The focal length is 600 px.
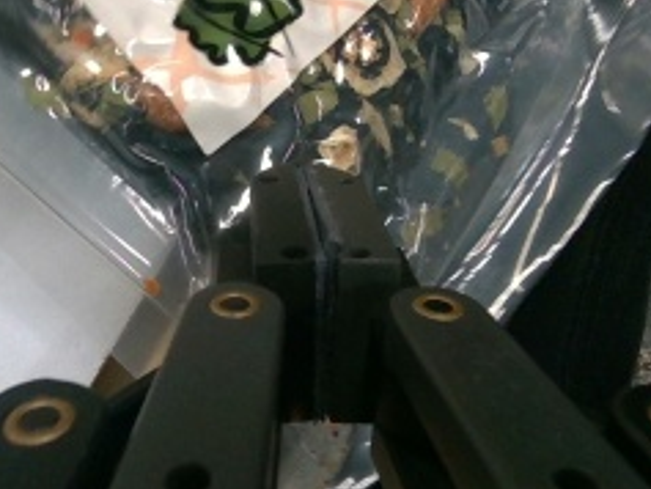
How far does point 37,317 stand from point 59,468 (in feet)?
0.169

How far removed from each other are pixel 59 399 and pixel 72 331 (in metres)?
0.041

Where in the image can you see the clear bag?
(92, 78)

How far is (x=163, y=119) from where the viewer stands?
4.09 inches

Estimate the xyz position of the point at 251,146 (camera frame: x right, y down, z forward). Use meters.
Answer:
(-0.014, -0.019, 0.112)

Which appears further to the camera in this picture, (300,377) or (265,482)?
(300,377)

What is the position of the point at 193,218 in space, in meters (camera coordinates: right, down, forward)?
(-0.024, -0.005, 0.104)

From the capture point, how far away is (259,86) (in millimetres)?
115

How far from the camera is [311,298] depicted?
0.284 feet

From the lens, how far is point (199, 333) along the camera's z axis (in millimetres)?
70

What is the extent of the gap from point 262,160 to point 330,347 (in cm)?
4.2

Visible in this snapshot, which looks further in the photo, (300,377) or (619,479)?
(300,377)

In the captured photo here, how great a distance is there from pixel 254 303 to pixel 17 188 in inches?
2.22

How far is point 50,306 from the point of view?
0.098 meters

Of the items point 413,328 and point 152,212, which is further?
point 152,212

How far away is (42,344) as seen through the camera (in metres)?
0.095

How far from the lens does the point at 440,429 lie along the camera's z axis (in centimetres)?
6.4

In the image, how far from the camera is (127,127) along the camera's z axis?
102mm
